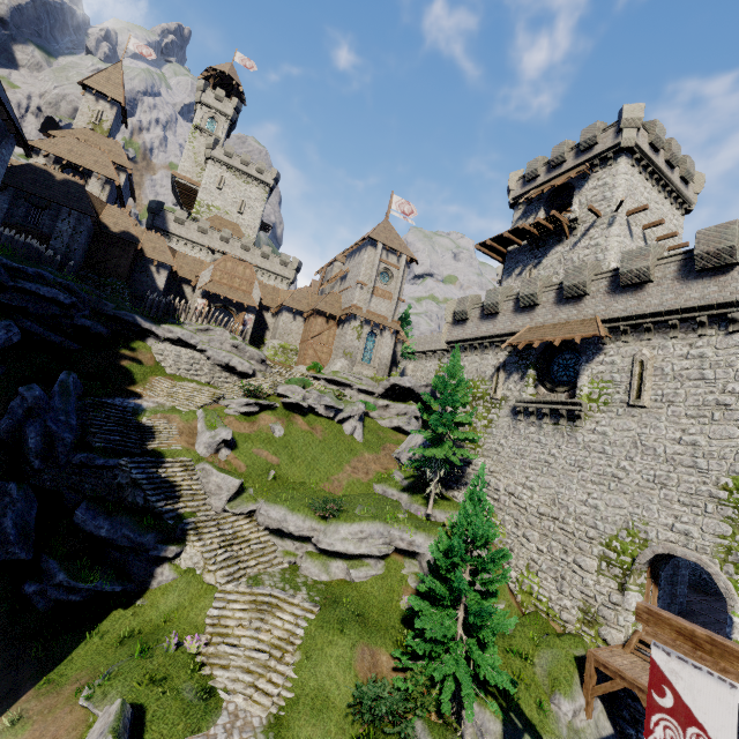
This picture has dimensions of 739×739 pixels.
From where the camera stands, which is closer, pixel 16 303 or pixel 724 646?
pixel 724 646

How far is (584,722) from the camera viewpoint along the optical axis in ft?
43.7

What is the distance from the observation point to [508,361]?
24312 mm

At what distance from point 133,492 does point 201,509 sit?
3259 millimetres

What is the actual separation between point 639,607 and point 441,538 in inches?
312

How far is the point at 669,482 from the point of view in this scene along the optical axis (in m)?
15.4

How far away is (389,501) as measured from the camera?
74.8 ft

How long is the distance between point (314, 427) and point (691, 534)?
878 inches

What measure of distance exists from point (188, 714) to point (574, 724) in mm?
13054

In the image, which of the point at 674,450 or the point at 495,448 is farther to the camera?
the point at 495,448

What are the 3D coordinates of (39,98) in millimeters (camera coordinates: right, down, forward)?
(-69145, -56793, 77500)

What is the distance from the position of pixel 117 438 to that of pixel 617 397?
25.5m

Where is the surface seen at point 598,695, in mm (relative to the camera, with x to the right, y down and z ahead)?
(8902, 12670, 14352)

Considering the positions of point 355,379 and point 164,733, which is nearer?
point 164,733

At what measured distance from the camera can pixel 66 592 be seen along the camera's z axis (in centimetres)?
1430

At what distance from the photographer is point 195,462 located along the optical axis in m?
21.2

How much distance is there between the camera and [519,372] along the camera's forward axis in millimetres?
23375

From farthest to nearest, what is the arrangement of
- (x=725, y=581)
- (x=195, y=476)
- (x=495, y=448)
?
(x=495, y=448) > (x=195, y=476) > (x=725, y=581)

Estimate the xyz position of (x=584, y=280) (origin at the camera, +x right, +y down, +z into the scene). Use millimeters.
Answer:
(11693, -4859, 20062)

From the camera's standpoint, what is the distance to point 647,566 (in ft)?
51.4

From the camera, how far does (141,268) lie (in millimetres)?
36094

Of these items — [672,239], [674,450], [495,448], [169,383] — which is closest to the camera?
[674,450]

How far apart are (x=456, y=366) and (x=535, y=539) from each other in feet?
34.7
